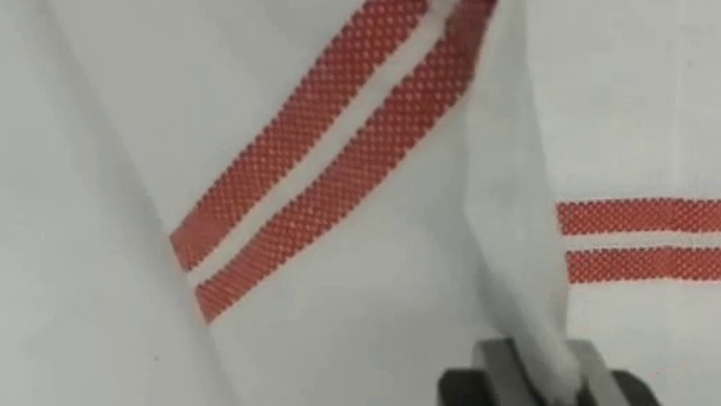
Point column 518, row 303 lies at roughly 6.6 inches from the camera.
Point column 18, row 46 appears at a camera distance of 9.8 inches.
In this image, point column 670, row 371 is behind point column 399, row 116 by roughly 2.2 inches.
A straight line from point column 18, row 46 to point column 399, row 116 would be 3.7 inches long.
Point column 74, row 310 lies at roughly 10.3 inches from the camera.
Looking through the camera, point column 277, row 149 is about 10.3 inches away.
